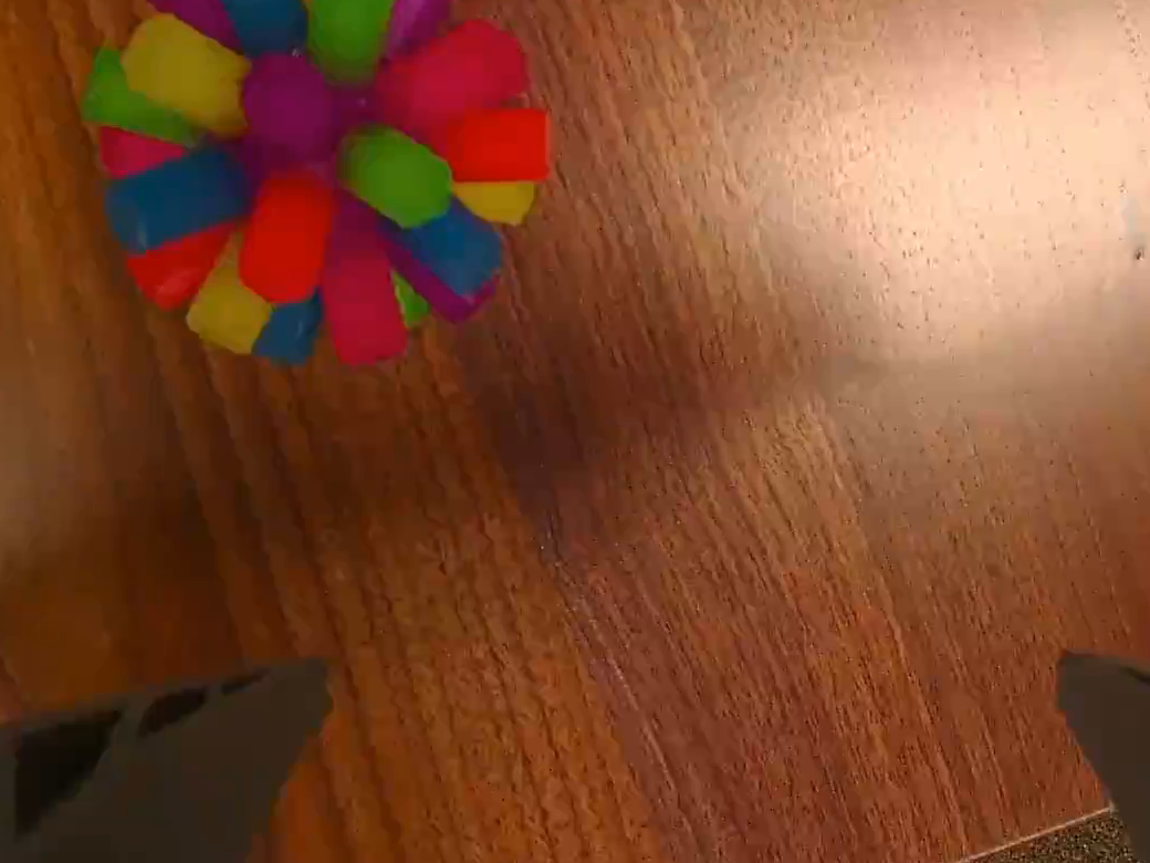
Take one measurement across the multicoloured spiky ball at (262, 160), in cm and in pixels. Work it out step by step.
Actual size: about 6.6 cm
Opposite edges: (110, 217), (526, 63)
Size in pixels = sqrt((526 - 110)^2 + (217 - 63)^2) = 444 px
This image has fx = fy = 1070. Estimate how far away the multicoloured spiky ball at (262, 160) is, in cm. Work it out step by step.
Distance = focal length * actual size / size in pixels = 1070 * 6.6 / 444 = 15.9 cm
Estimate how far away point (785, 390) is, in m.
0.225
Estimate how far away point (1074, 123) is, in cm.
21.4
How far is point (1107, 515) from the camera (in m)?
0.232
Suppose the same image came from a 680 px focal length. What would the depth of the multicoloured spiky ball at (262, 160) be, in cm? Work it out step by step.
Distance = focal length * actual size / size in pixels = 680 * 6.6 / 444 = 10.1 cm
